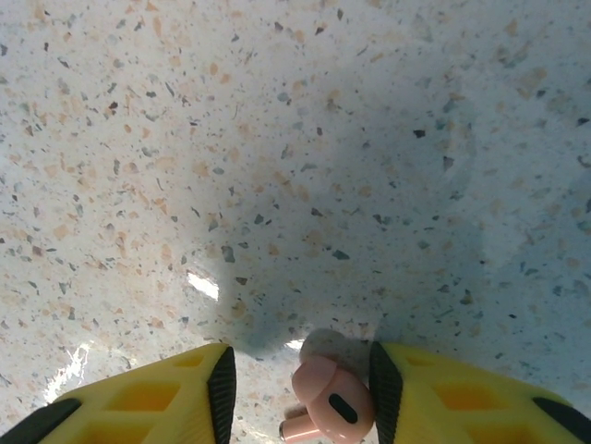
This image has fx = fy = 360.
Estimate how far from the lens the point at <221, 94> is. -> That's 0.080 meters.
The point at <298, 424> vs the point at <184, 381>: is the first one farther from the camera? -> yes
Need the farther of the point at <20, 377> and the point at <127, 385> from the camera. -> I think the point at <20, 377>.
what is distance of the point at <138, 154> to the camera -> About 0.088 meters.
Tell me the distance between the point at <184, 381> and the point at <127, 385>. -> It's about 0.011 meters.
Could you work out the distance between the point at <20, 377> and the point at <346, 75>? -> Just about 0.140 meters.
